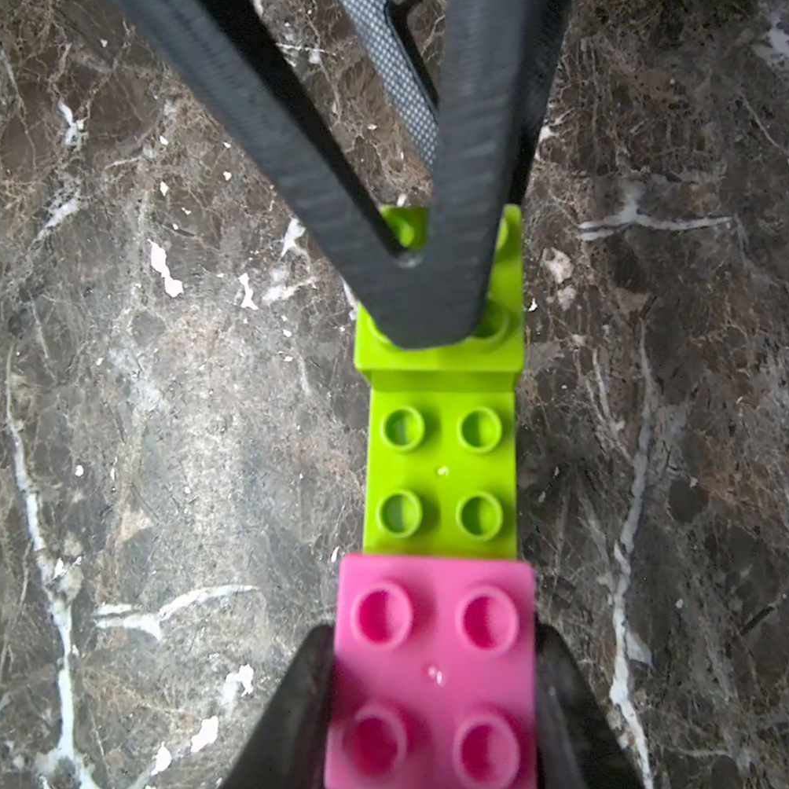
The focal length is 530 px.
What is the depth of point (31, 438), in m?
0.250
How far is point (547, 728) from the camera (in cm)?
7.5
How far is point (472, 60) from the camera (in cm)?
6.2
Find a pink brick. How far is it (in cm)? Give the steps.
Position in the image: (430, 732)
Endpoints: (334, 673), (533, 683)
Size in the image = √((533 - 334)² + (683 - 673)²) = 199 px
Actual size ≈ 3.0 cm
Distance = focal length × actual size / size in the image = 530 × 3.0 / 199 = 8.0 cm
